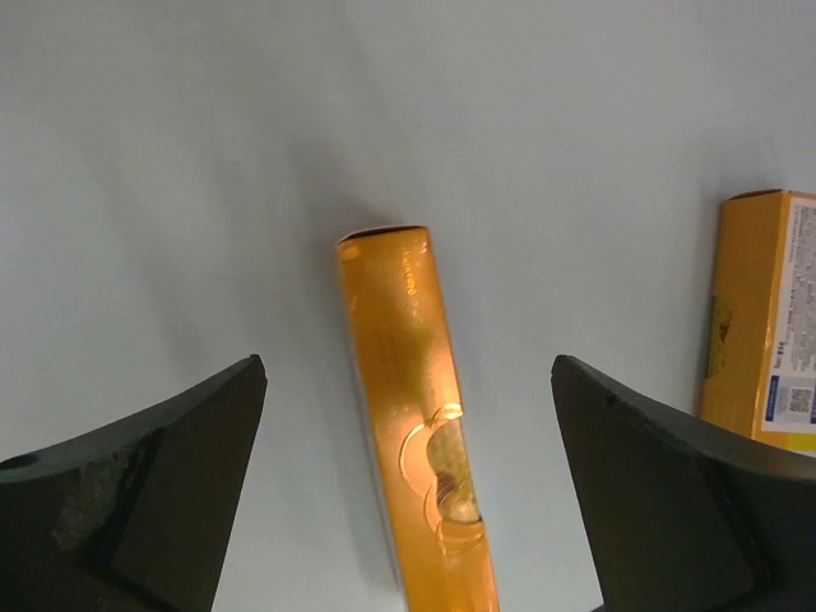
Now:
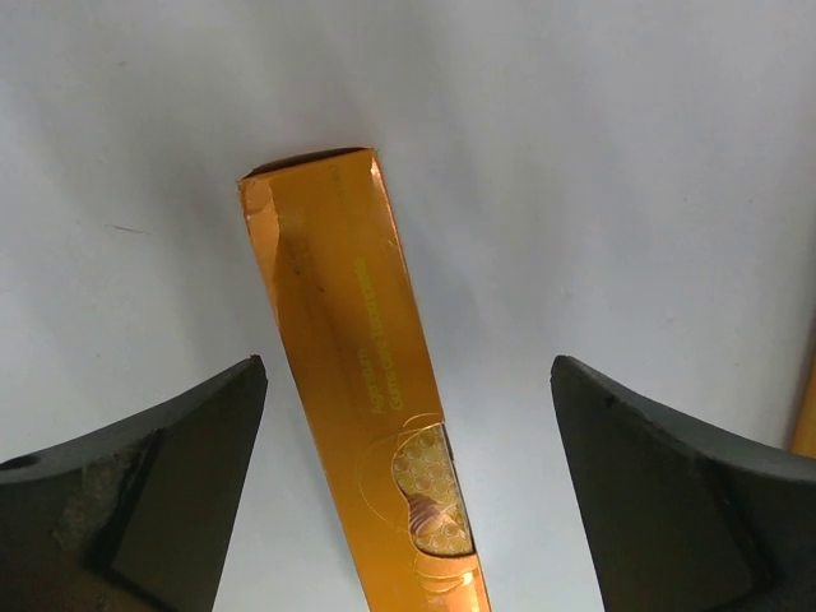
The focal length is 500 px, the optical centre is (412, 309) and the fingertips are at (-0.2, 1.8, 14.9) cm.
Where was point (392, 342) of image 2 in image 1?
[430, 352]
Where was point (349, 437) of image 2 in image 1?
[396, 426]
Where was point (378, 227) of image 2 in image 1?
[426, 277]
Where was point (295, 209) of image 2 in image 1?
[374, 261]
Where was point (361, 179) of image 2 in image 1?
[418, 246]
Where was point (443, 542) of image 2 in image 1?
[459, 512]
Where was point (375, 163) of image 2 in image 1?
[427, 237]
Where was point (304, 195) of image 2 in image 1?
[381, 253]
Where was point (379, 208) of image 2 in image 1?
[428, 265]
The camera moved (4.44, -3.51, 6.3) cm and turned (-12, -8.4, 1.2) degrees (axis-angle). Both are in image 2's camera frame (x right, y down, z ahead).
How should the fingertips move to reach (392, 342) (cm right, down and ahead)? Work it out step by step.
Same point in image 1: (430, 352)
Lens distortion: small
Without the rotation = (430, 352) rotated by (12, 8.4, -1.2) degrees = (505, 245)
Disparity in x = 505 - 392 = 113 px
Pixels from centre = 505 - 412 = 93 px
Depth = (focal length * move right - pixels from centre * move ahead) / disparity = (500 * 4.44 - 93 * 6.3) / 113 = (2220 - 585.9) / 113 = 1634.1 / 113 = 14.5 cm
Right of the camera = (x - centre x) * depth / focal length = (392 - 412) * 14.5 / 500 = -0.6 cm
Down from the camera = (y - centre y) * depth / focal length = (342 - 309) * 14.5 / 500 = 1.0 cm
Offset = (right, down, depth) - fingertips = (-0.6, 1.0, 14.5) - (-0.2, 1.8, 14.9) = (-0.4, -0.8, -0.4) cm
If I closed now, would that point be between the fingertips? yes
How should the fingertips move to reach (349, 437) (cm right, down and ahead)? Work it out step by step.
Same point in image 1: (396, 426)
Lens distortion: small
Without the rotation = (396, 426) rotated by (12, 8.4, -1.2) degrees = (471, 319)
Disparity in x = 471 - 349 = 122 px
Pixels from centre = 471 - 412 = 59 px
Depth = (focal length * move right - pixels from centre * move ahead) / disparity = (500 * 4.44 - 59 * 6.3) / 122 = (2220 - 371.7) / 122 = 1848.3 / 122 = 15.2 cm
Right of the camera = (x - centre x) * depth / focal length = (349 - 412) * 15.2 / 500 = -1.9 cm
Down from the camera = (y - centre y) * depth / focal length = (437 - 309) * 15.2 / 500 = 3.9 cm
Offset = (right, down, depth) - fingertips = (-1.9, 3.9, 15.2) - (-0.2, 1.8, 14.9) = (-1.7, 2.1, 0.3) cm
If I closed now, would that point be between the fingertips? maybe
